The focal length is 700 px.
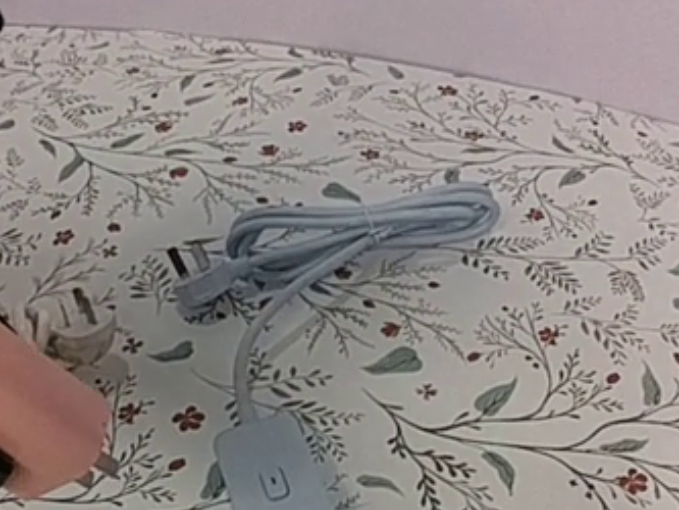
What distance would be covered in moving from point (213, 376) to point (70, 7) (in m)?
0.578

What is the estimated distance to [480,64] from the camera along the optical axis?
63.4cm

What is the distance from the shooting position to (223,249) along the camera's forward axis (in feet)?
1.537

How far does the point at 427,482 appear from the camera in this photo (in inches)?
13.29

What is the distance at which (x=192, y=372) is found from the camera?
393 millimetres

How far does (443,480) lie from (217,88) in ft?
1.427

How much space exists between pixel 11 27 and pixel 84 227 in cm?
47.9

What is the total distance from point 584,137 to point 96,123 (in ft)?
1.409

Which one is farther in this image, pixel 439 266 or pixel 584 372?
pixel 439 266

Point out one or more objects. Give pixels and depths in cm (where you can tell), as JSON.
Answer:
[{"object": "pink plug", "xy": [19, 404], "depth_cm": 15.8}, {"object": "white plug", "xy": [70, 325]}]

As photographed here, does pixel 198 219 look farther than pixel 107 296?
Yes

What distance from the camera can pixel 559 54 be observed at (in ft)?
1.947

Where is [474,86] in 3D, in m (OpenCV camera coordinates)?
(0.125, -0.156, 0.626)

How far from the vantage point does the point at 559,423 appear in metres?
0.361

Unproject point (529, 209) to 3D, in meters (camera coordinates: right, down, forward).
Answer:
(0.138, -0.035, 0.496)

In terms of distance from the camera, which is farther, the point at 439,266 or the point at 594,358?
the point at 439,266

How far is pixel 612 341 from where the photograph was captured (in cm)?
40.3

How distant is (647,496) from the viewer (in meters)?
0.325
